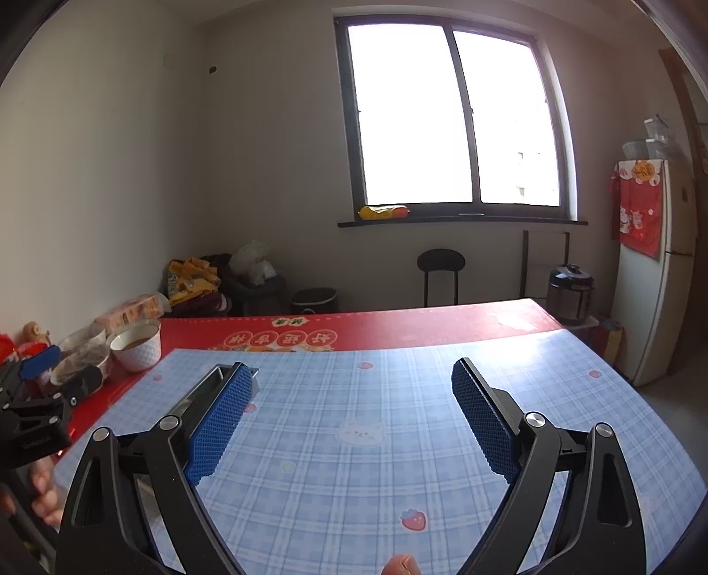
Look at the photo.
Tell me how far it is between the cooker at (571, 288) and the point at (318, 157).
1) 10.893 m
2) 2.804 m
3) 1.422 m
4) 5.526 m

3) 1.422 m

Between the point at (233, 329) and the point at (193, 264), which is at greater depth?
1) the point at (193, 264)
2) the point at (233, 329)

1) the point at (193, 264)

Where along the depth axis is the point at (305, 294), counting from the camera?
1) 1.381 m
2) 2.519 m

1) 1.381 m

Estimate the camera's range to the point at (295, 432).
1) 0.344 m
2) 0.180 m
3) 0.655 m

1) 0.344 m

